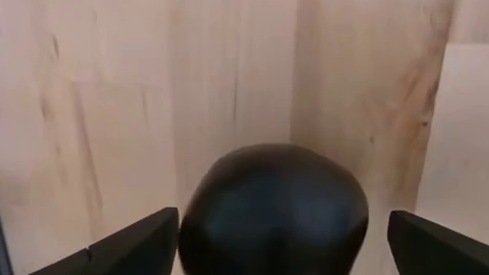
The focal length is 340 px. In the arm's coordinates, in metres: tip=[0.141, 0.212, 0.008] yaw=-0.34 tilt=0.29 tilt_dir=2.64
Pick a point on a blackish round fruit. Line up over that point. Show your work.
Blackish round fruit: pixel (273, 239)
Where the gripper would land: (290, 220)
Offset right in the image ≈ -0.001 m
Offset up in the image ≈ 0.006 m, ignoring height (the point only appears below the landing spot because of the viewpoint)
Image right, in the arm's axes = (cos(yaw), sin(yaw)) = (cos(-0.34), sin(-0.34)) = (0.943, -0.333)
Image up, in the arm's axes = (-sin(yaw), cos(yaw)) = (0.333, 0.943)
Move = offset right × image right + offset up × image up = -0.001 × (0.943, -0.333) + 0.006 × (0.333, 0.943) = (0.001, 0.006) m
New position = tip + move = (0.141, 0.212) + (0.001, 0.006) = (0.142, 0.218) m
Distance to move = √(0.001² + 0.006²) = 0.006 m
Lined up before moving (within 0.02 m)? 0.006 < 0.02, so yes
